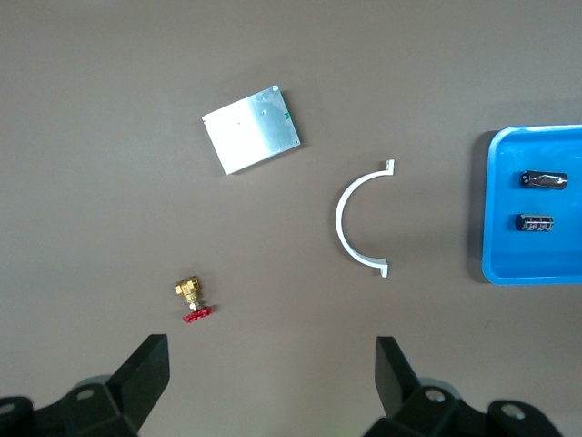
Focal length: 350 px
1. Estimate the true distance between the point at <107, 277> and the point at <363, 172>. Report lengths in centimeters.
49.9 centimeters
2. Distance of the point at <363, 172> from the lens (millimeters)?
602 millimeters
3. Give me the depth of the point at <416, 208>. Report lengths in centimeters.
61.0 centimeters
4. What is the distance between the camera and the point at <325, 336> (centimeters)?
65.3 centimeters
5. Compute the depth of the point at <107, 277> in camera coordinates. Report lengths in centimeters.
64.5 centimeters
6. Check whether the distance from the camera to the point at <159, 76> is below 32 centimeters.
No
